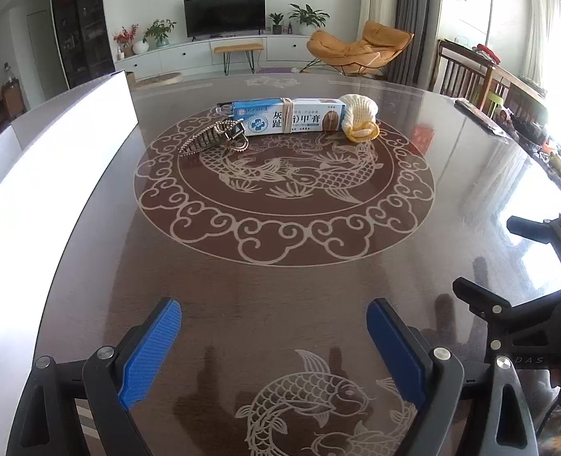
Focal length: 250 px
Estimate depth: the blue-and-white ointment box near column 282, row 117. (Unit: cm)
About 28.2 cm
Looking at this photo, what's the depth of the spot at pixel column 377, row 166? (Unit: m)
About 0.264 m
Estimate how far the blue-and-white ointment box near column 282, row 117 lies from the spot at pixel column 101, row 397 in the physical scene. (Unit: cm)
About 30.4 cm
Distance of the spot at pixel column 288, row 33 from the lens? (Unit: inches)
About 85.9 in
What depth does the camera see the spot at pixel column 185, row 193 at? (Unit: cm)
About 22.7 cm
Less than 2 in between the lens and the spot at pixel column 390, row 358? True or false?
False
